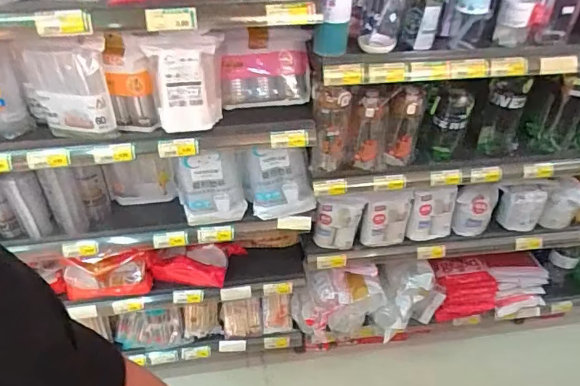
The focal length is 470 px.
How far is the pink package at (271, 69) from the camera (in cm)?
104.8
